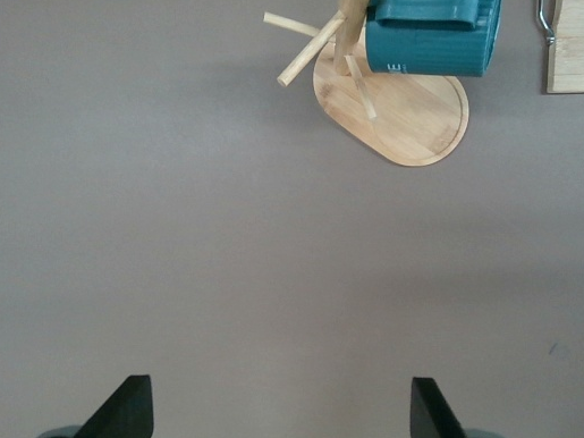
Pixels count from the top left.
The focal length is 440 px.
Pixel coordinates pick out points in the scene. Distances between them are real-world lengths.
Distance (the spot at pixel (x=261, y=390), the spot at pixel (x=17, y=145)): 19.7 inches
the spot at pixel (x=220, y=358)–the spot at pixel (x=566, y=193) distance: 21.5 inches
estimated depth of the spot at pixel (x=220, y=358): 25.7 inches
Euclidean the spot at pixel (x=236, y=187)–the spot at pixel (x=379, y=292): 9.9 inches
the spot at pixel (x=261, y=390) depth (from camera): 25.8 inches
